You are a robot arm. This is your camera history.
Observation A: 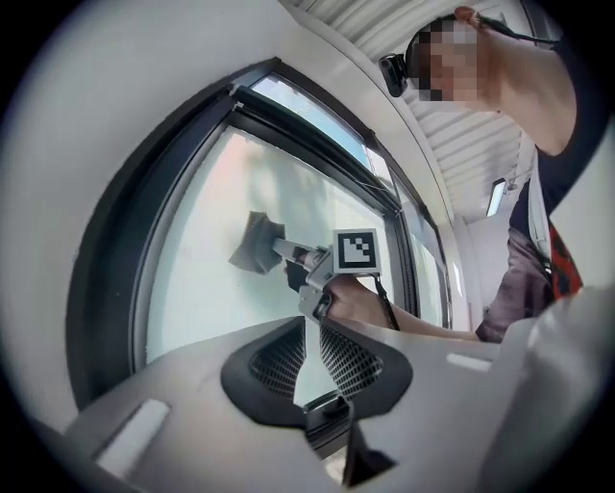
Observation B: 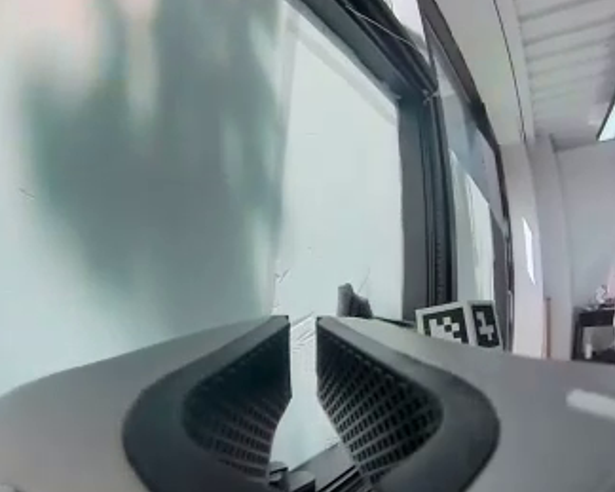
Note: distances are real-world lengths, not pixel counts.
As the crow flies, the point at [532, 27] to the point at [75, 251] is 2438 millimetres.
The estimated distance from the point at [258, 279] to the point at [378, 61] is 511 millimetres.
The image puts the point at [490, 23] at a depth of 1176 millimetres.
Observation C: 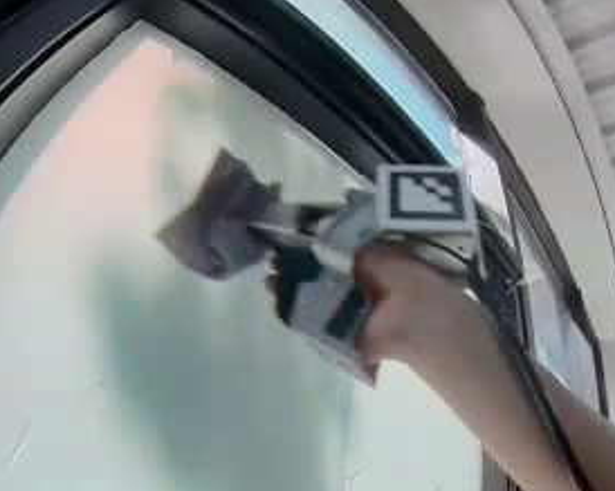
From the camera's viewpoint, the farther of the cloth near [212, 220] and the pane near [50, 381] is the cloth.
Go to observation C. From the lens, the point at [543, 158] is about 1414 millimetres away.
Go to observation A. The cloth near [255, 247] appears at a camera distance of 254 millimetres.
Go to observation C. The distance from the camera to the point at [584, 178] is 1428 millimetres.
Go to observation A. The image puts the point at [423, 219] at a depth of 1829 millimetres.
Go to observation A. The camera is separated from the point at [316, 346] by 305 millimetres.
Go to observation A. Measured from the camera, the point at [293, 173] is 419 millimetres away.
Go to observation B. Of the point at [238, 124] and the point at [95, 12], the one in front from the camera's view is the point at [95, 12].
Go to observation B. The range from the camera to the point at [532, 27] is 1256 millimetres.
